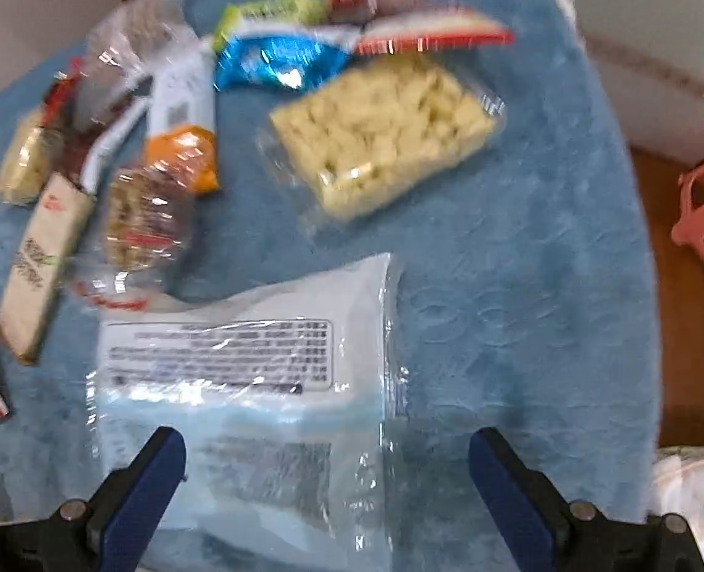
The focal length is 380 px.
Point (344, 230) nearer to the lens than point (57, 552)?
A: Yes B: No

B: No

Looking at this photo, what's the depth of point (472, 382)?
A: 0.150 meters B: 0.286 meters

A: 0.150 meters

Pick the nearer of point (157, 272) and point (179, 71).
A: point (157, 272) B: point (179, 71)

A: point (157, 272)

